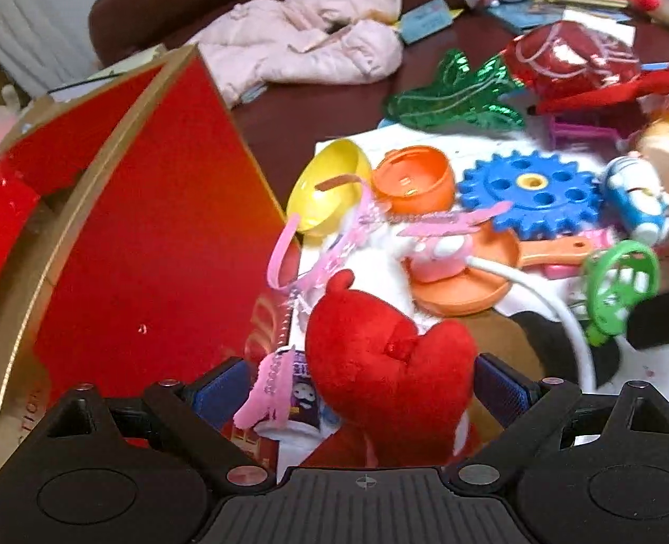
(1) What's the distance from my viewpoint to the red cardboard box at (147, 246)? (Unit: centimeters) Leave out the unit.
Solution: 16.9
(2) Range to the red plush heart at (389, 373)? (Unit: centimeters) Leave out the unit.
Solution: 15.7
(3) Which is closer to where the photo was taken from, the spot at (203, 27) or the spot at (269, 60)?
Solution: spot at (269, 60)
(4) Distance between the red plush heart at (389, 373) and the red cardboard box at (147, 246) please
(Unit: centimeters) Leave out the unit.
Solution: 12.2
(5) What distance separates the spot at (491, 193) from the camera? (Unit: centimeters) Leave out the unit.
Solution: 28.0
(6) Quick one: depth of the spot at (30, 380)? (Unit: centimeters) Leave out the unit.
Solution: 9.9
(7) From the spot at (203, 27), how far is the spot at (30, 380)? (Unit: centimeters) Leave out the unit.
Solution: 98.9
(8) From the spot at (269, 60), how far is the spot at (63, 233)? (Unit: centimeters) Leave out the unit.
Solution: 64.6
